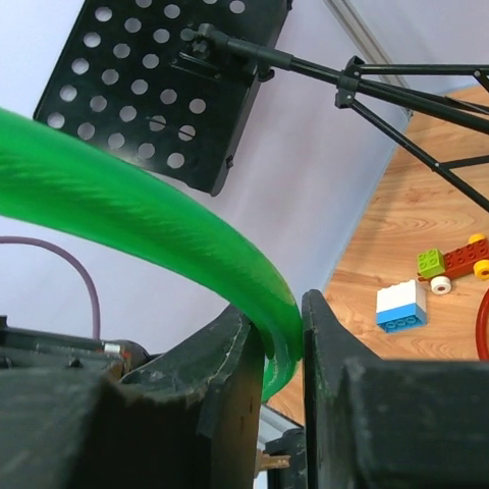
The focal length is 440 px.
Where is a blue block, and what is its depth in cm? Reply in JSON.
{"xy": [401, 318], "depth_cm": 60.7}
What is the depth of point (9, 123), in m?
0.053
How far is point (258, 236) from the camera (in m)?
0.786
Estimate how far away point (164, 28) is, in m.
0.624
